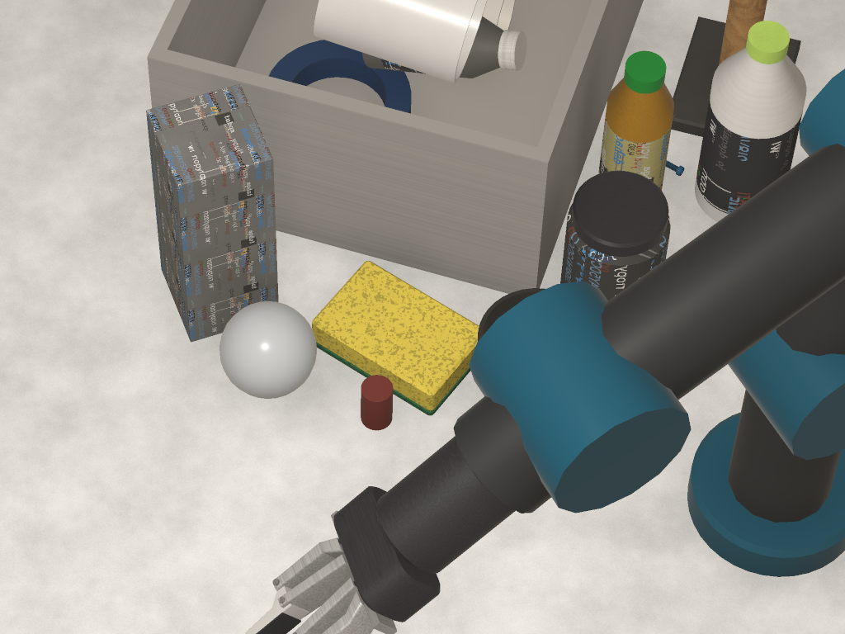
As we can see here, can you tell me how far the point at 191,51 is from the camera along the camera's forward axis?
6.847 feet

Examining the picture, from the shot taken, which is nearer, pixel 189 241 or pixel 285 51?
pixel 189 241

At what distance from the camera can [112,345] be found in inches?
81.83

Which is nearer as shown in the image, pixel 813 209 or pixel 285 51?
pixel 813 209

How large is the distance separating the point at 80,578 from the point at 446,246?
1.212ft

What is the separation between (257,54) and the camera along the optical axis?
2.235 metres

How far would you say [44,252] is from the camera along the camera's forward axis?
2125mm

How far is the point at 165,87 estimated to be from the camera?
203.9cm

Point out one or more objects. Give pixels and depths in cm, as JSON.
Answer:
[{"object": "cylinder", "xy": [376, 402], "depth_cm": 201.0}, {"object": "bottle", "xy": [639, 120], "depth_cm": 207.1}]

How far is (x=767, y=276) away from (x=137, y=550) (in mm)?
547

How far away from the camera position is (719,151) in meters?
2.091

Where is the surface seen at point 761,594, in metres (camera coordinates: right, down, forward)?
(0.238, 0.195, 1.971)

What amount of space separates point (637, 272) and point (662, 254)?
0.078 feet

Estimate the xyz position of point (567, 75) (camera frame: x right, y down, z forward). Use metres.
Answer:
(0.104, -0.173, 2.014)

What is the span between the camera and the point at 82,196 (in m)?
2.156

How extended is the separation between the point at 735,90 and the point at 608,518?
0.325 meters

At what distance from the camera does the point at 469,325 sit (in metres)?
2.059

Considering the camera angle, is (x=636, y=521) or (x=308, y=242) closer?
(x=636, y=521)
